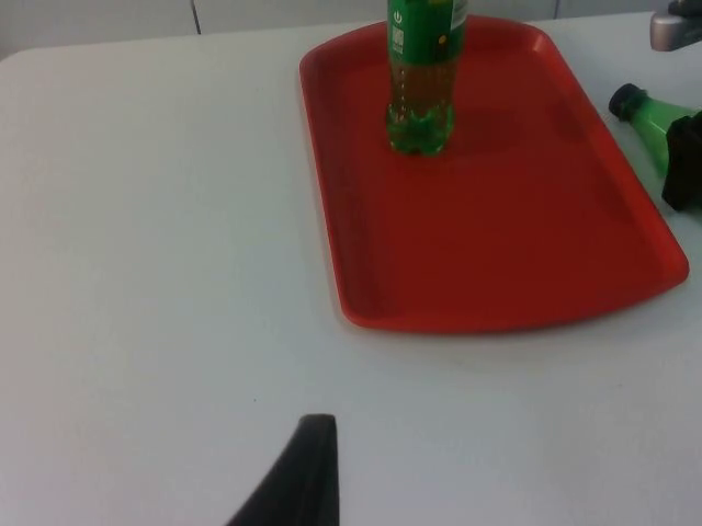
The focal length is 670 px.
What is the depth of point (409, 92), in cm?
54.0
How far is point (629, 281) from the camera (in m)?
0.495
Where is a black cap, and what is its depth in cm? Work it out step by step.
Pixel: (630, 95)
Edges: (615, 93), (637, 108)
Size in the image = sqrt((637 - 615)**2 + (108 - 93)**2) = 27 px
Actual size ~ 2.4 cm
Distance from the camera = focal length * actual size / size in the image = 670 * 2.4 / 27 = 59.6 cm
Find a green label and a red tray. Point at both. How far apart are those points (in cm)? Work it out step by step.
Green label: at (425, 27), depth ~ 48.8 cm
Red tray: at (530, 227), depth ~ 53.2 cm
Difference across the image ~ 16.6 cm
Depth difference = 53.2 - 48.8 = 4.4 cm
Straight-line distance = sqrt(difference across the image**2 + depth difference**2) = sqrt(16.6**2 + 4.4**2) = 17.2 cm
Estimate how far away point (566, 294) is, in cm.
48.9
